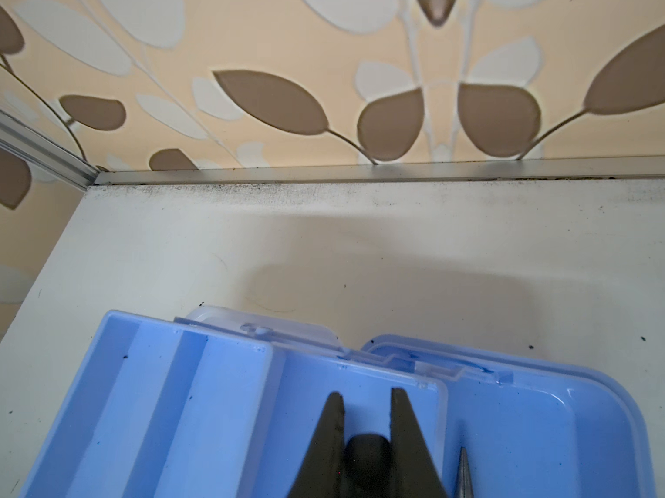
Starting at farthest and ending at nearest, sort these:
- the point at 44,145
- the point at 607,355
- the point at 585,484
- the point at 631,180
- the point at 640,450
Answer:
the point at 44,145 → the point at 631,180 → the point at 607,355 → the point at 585,484 → the point at 640,450

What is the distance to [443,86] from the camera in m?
0.242

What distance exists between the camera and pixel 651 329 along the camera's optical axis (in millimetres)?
191

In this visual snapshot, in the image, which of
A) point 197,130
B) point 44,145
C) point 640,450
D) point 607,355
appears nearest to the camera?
point 640,450

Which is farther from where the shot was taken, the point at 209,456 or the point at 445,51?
the point at 445,51

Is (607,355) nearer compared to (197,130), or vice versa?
(607,355)

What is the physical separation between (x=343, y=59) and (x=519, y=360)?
0.249 meters

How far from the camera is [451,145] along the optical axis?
11.65 inches

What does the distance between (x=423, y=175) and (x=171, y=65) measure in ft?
0.898

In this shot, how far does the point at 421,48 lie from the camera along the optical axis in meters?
0.219

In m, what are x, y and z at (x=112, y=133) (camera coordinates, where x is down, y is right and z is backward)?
(-0.150, -0.299, -0.436)

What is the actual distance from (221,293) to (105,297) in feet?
0.566

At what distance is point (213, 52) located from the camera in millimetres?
274

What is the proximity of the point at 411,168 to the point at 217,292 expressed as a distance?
25.5 centimetres

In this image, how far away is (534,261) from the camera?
236mm

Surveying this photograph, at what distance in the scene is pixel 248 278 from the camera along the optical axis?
0.333m

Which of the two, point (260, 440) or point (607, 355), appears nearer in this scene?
point (260, 440)

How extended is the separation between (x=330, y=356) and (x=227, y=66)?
0.266 m

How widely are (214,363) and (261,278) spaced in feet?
0.487

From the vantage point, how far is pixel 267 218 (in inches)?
14.09

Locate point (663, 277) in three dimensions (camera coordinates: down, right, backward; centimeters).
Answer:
(2.1, 25.7, -19.8)

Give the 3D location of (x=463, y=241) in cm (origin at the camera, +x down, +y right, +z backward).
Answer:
(-0.7, 12.5, -26.4)

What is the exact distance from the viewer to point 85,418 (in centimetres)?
19.2
